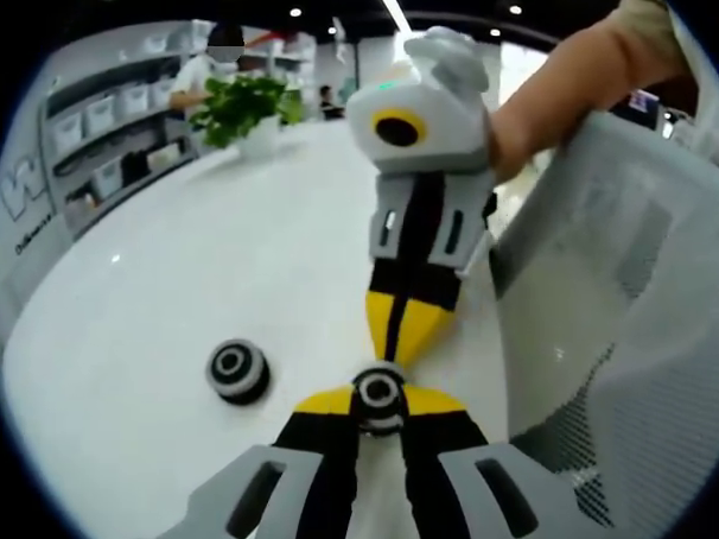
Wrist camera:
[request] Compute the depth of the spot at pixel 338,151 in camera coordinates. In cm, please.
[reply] Somewhere near 64.8 centimeters.
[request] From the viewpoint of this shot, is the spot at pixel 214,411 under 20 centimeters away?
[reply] yes
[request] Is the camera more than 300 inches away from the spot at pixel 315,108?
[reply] no
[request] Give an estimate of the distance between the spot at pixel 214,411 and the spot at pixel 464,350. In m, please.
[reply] Looks like 0.175 meters.
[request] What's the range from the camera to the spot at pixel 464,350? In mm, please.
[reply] I'd say 157 millimeters.
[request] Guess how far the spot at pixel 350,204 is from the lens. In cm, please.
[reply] It's 34.8 centimeters away.
